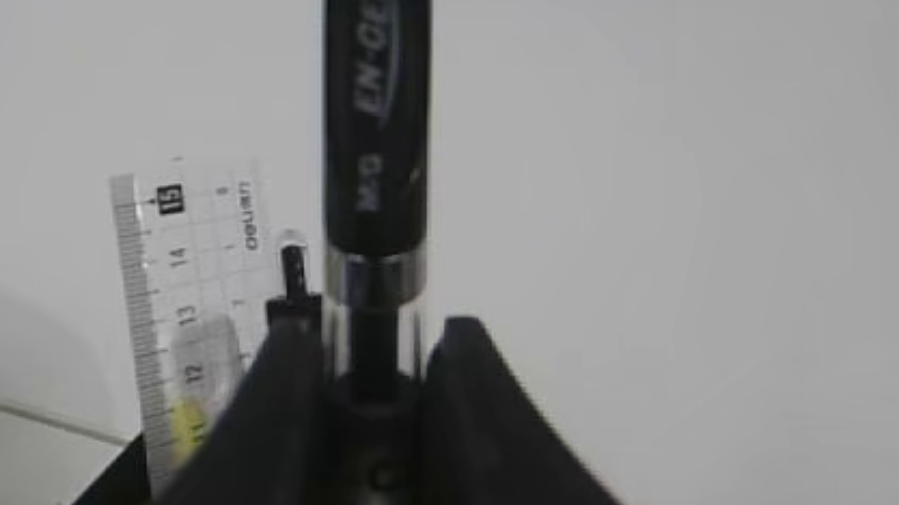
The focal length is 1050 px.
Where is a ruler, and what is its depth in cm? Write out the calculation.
Location: (199, 270)
Endpoints: (131, 330), (263, 312)
Span in pixels = sqrt((263 - 131)^2 + (330 - 312)^2) = 133 px
Actual span ≈ 2.4 cm
Distance = focal length * actual span / span in pixels = 1050 * 2.4 / 133 = 18.9 cm
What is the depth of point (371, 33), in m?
0.099
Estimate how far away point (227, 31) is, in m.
0.640
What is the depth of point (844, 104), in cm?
56.9
